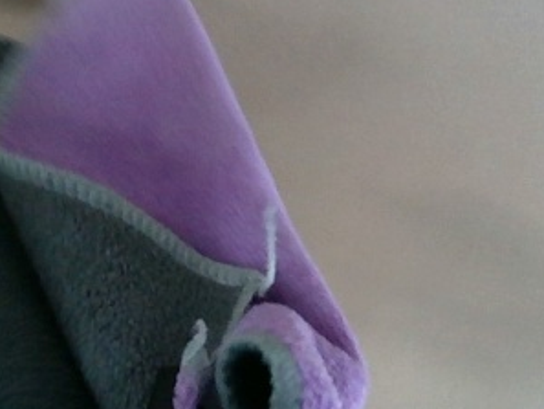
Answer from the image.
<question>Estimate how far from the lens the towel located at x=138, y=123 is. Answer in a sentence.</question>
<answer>In camera coordinates, the towel located at x=138, y=123 has a depth of 10.3 inches.</answer>
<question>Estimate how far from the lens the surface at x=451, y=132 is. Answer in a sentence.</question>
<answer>In camera coordinates, the surface at x=451, y=132 has a depth of 16.7 inches.</answer>
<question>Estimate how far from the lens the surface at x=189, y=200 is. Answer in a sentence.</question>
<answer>In camera coordinates, the surface at x=189, y=200 has a depth of 8.1 inches.</answer>
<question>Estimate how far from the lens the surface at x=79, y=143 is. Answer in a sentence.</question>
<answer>In camera coordinates, the surface at x=79, y=143 has a depth of 9.9 inches.</answer>
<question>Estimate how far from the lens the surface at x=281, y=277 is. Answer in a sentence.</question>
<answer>In camera coordinates, the surface at x=281, y=277 has a depth of 7.3 inches.</answer>
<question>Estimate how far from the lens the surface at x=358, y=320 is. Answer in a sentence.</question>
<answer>In camera coordinates, the surface at x=358, y=320 has a depth of 21.0 inches.</answer>
